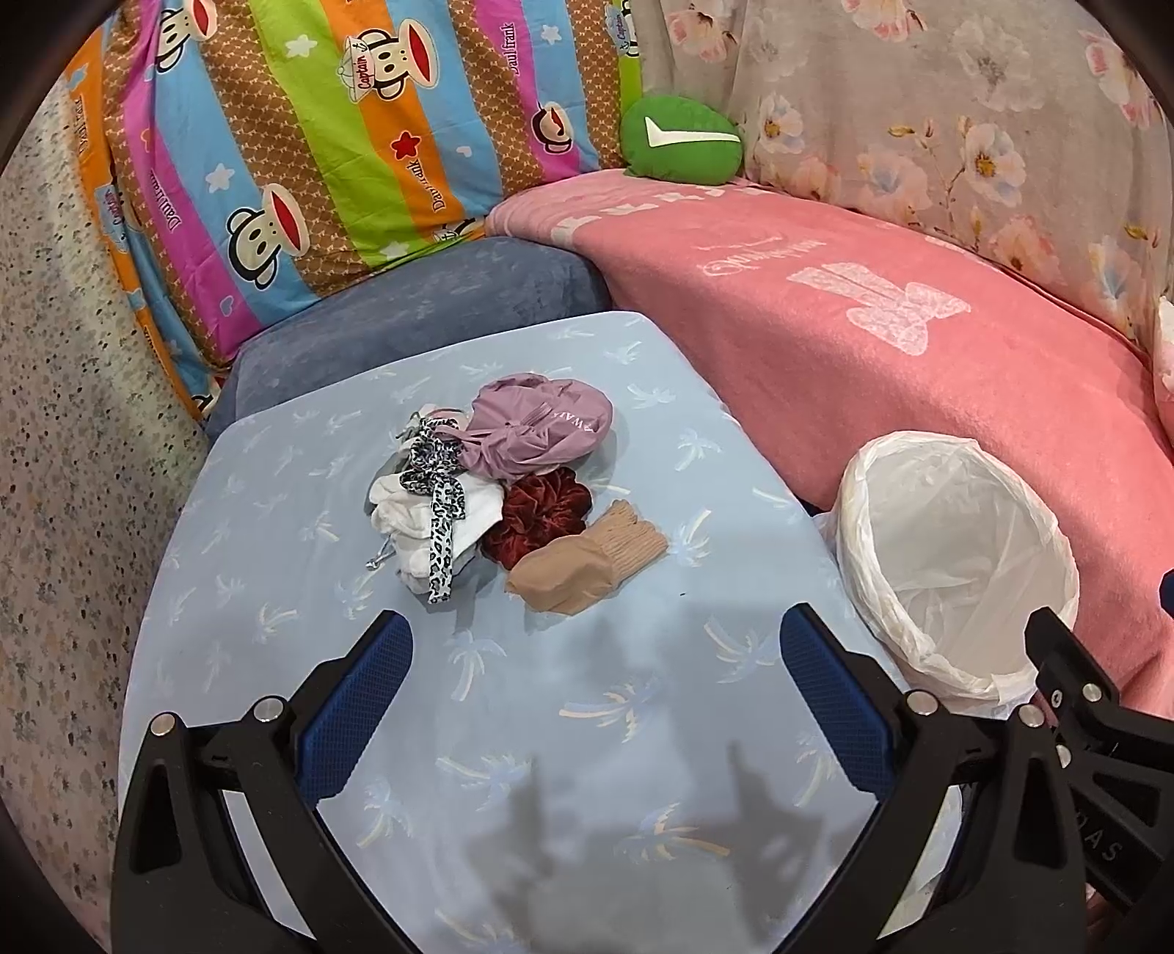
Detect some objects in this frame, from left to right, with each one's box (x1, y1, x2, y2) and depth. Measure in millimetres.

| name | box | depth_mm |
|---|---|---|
| white cloth | [393, 473, 504, 589] | 293 |
| leopard print hair scrunchie | [401, 418, 466, 604] | 282 |
| dark red scrunchie | [481, 467, 592, 569] | 306 |
| beige sock | [506, 501, 667, 615] | 257 |
| green pillow | [620, 95, 743, 186] | 956 |

